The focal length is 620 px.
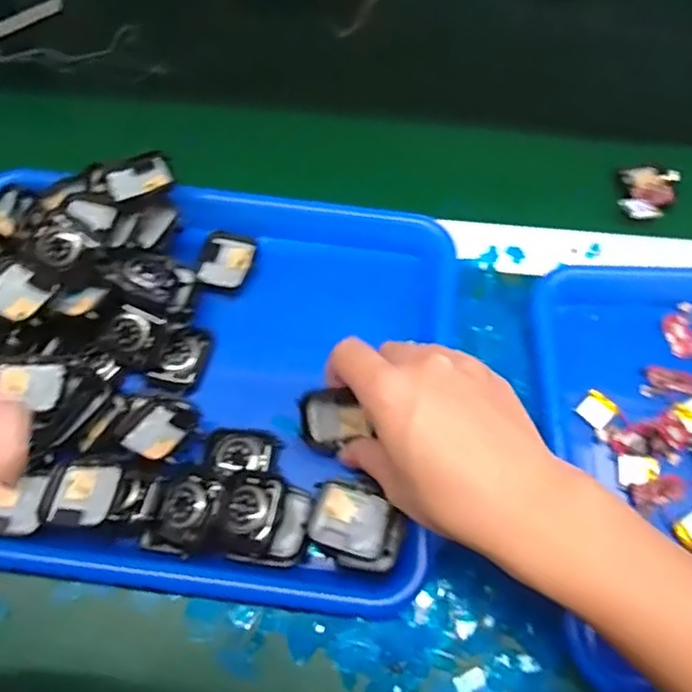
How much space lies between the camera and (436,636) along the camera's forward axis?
0.341 metres

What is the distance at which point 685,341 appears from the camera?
395 mm

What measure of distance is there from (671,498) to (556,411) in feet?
0.263

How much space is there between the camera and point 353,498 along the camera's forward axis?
351 millimetres

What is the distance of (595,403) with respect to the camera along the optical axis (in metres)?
0.380

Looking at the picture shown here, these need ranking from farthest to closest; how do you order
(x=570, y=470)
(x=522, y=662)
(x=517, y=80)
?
(x=517, y=80)
(x=522, y=662)
(x=570, y=470)

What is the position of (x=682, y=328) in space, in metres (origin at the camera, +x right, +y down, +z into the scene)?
(0.227, -0.012, 0.398)

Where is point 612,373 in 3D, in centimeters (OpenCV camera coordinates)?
(17.5, 1.7, 39.1)

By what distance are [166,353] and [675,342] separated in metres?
0.330

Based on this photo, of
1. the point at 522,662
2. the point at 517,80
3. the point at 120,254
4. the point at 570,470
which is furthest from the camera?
the point at 517,80

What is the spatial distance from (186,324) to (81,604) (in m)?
0.166

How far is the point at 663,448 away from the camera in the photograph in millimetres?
366

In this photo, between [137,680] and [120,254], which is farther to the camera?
[120,254]

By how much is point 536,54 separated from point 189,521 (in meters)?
0.562

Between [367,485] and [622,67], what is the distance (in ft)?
1.734

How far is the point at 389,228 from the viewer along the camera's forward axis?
1.351 feet

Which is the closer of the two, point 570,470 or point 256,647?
point 570,470

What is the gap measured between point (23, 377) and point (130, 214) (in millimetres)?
116

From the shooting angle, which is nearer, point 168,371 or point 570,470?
point 570,470

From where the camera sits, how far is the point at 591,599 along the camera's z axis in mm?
254

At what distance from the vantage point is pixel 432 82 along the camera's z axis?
0.650 metres

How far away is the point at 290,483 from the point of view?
1.140 ft

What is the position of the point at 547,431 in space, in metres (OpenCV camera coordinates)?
(0.122, 0.050, 0.365)
